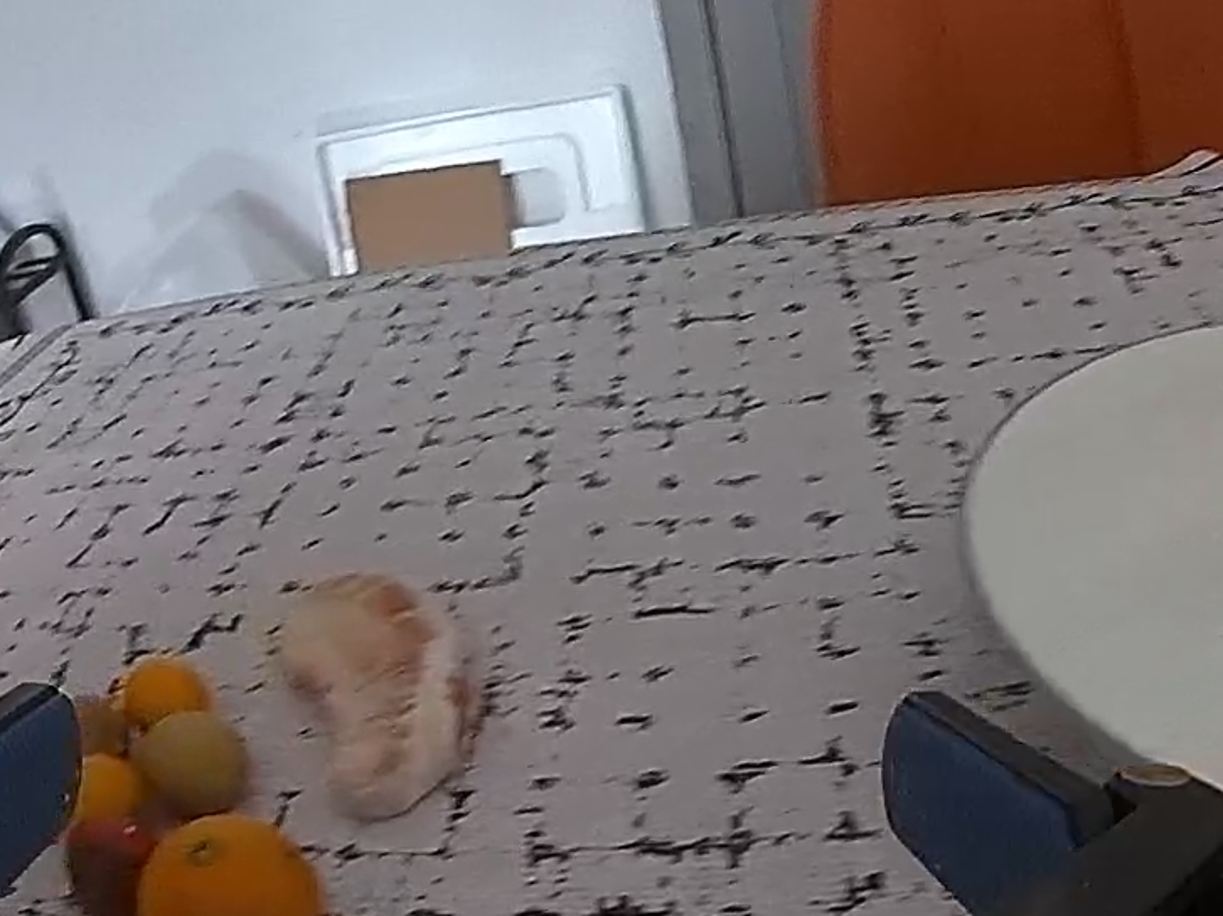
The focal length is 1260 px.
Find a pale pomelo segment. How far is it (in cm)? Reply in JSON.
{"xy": [383, 692], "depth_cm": 30.6}
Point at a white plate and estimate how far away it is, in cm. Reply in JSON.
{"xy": [1149, 448], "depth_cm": 30.7}
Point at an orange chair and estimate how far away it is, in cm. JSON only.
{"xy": [1132, 19], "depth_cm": 75.6}
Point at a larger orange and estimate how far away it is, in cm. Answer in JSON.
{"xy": [231, 906], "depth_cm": 23.4}
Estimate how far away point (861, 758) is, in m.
0.27
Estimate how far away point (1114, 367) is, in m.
0.32
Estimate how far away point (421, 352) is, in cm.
52.5
